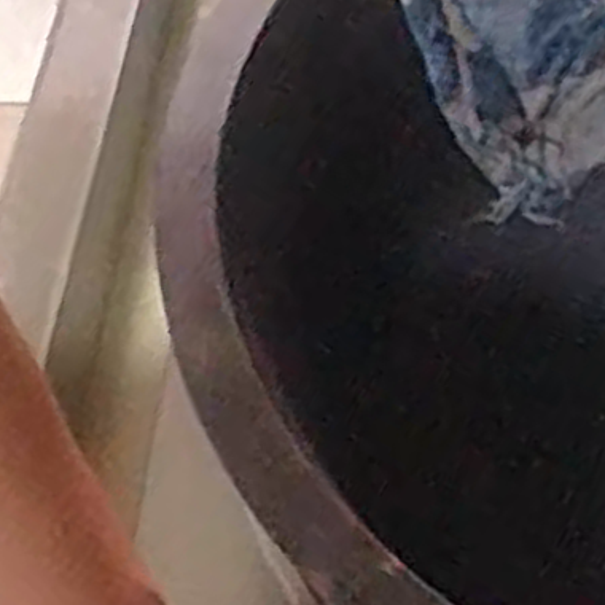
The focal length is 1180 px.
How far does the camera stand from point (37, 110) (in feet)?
2.723

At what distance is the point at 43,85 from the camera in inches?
33.14

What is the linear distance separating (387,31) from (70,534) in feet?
1.619

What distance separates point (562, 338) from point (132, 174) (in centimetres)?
34.6

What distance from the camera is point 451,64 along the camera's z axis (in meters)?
0.833

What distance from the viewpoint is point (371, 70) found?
32.35 inches

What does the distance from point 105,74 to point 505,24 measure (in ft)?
0.960

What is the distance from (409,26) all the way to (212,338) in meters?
0.334

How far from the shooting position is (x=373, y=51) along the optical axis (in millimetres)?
814

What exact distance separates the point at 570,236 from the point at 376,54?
0.226 meters

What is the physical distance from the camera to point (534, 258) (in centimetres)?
91.0

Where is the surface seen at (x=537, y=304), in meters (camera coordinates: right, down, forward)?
(0.180, 0.002, 0.903)

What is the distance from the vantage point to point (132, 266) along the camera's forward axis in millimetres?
802

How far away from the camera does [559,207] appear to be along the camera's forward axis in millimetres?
920

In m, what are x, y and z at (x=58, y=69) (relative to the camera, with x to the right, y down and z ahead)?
(-0.172, -0.165, 0.832)

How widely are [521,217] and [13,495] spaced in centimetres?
59.2

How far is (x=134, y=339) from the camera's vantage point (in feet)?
2.646

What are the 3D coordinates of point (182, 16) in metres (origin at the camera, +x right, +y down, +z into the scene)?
(-0.103, -0.245, 1.005)
